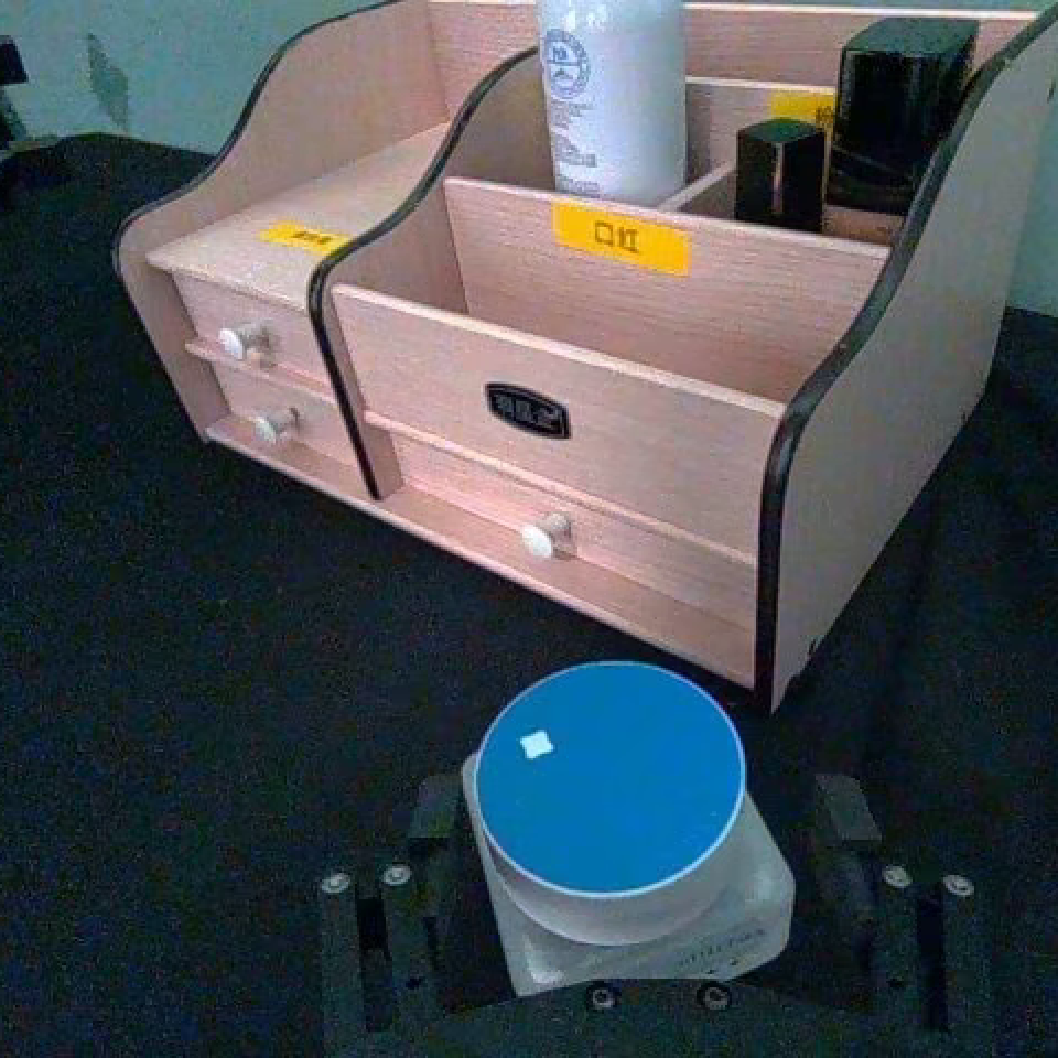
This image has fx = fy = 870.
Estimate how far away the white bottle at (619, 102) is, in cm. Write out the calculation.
Actual size ≈ 4.2 cm
Edge pixels: (547, 102), (684, 102)
Size in pixels = 684 − 547 = 137 px
Depth = focal length × actual size ÷ size in pixels = 870 × 4.2 ÷ 137 = 26.7 cm
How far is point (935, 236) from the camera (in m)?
0.222
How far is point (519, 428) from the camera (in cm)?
25.7
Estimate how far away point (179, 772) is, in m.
0.250
